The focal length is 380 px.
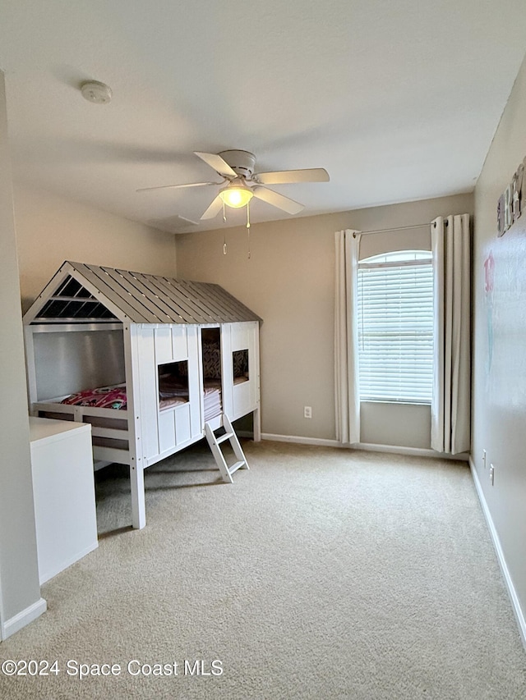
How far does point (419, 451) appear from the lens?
3.89 m

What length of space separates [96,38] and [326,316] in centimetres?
314

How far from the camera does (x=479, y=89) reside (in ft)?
6.25

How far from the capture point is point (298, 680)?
150 cm

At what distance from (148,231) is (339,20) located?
3337 millimetres

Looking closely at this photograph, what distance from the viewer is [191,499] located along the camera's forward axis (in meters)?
3.07

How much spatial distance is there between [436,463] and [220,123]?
344 centimetres

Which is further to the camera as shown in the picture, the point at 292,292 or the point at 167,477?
the point at 292,292

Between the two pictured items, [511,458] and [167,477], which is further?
[167,477]

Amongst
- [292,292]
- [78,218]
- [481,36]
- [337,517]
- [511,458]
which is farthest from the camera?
[292,292]

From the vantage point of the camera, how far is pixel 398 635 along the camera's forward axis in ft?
5.56

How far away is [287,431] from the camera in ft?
14.7

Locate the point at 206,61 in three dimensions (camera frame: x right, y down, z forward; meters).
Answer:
(-0.25, -1.26, 1.66)

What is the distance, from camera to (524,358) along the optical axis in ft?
5.48

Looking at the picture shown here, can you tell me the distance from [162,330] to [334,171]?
180cm

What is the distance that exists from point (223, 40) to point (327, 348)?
308 cm

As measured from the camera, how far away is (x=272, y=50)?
1.60 metres

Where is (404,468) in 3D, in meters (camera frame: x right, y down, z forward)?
(1.35, 1.13, 3.60)

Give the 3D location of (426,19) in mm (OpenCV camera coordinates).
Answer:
(624, -1260, 1440)

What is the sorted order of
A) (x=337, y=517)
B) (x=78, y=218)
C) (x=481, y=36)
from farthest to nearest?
1. (x=78, y=218)
2. (x=337, y=517)
3. (x=481, y=36)

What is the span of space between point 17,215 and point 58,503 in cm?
222

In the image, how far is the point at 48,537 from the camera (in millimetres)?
2139

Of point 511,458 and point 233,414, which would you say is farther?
point 233,414
